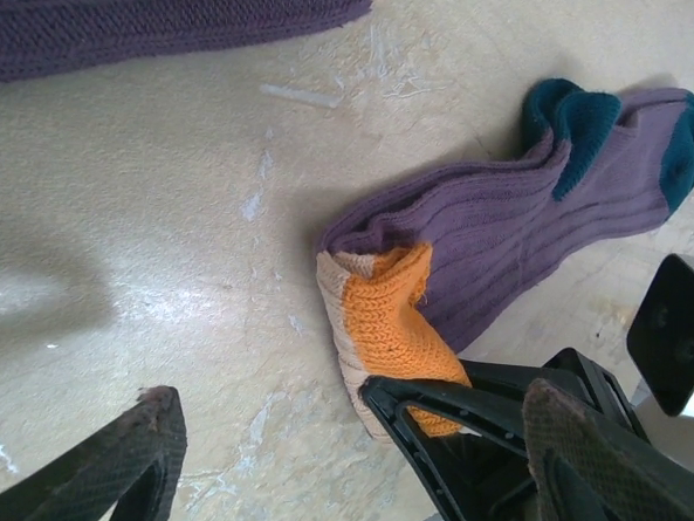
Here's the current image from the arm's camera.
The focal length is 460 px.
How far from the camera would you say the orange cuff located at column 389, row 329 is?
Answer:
Estimated at 13.8 cm.
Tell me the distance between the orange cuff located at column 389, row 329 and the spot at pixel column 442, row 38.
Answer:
Estimated: 9.4 cm.
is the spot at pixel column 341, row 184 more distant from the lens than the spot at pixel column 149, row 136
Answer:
yes
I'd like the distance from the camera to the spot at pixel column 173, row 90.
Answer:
Depth: 10.0 cm.
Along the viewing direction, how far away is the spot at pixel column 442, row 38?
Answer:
About 14.4 cm.
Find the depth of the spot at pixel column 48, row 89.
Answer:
Close to 8.6 cm.
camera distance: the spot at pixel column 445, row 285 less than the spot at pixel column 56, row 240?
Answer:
no
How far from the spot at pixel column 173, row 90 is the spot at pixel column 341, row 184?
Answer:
Somewhere around 5.6 cm.
